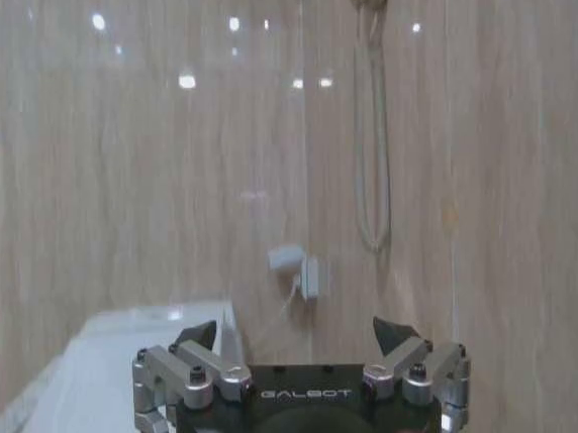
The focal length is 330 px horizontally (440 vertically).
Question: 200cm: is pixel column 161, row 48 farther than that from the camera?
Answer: No.

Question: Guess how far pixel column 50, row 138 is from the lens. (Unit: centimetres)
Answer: That's 107.4cm.

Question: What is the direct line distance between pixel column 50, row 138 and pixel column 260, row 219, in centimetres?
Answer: That's roughly 73.4cm.

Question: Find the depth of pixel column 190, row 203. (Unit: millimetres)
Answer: 1145mm, roughly.

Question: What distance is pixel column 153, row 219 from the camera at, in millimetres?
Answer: Approximately 1120mm.

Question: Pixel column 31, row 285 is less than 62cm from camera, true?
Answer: No.

